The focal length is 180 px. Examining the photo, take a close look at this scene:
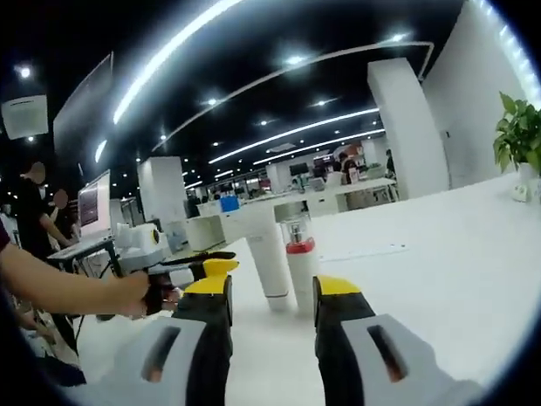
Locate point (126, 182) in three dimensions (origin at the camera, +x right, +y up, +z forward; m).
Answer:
(-4.481, 0.575, 4.419)

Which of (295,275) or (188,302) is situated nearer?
(188,302)

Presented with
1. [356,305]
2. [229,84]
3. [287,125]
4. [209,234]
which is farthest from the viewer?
[287,125]

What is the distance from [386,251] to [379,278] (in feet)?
0.398

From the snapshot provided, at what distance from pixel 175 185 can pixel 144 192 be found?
94.8cm

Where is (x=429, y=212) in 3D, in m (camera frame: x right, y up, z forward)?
(0.596, -0.043, 0.501)

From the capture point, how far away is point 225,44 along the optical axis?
1656mm

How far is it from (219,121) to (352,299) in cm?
434.2

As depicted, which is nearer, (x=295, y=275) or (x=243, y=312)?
(x=295, y=275)

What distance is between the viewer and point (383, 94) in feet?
6.388

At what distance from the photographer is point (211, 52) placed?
1.754m

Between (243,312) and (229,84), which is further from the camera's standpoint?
(229,84)

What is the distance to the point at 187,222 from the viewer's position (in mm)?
3553

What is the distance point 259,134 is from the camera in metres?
4.602

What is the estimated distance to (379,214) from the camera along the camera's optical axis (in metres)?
0.719

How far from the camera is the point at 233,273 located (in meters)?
0.500

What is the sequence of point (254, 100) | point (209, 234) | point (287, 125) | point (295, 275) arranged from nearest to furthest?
point (295, 275), point (254, 100), point (209, 234), point (287, 125)

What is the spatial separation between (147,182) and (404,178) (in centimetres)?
542.4

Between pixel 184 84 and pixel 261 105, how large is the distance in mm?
1716

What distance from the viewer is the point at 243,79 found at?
2.529m

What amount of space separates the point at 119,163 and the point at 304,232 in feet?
18.432

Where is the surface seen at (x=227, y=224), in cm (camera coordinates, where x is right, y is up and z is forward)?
(-73.8, -37.5, 309.0)

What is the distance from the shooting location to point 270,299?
0.288m
